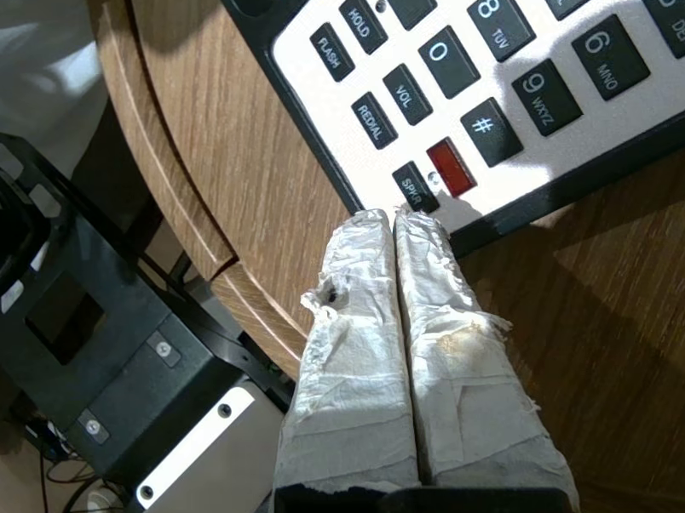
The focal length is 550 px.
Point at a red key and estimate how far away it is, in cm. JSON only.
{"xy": [451, 167], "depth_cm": 14.4}
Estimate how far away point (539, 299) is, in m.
0.18
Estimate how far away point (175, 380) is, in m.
0.43
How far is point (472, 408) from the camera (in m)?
0.08
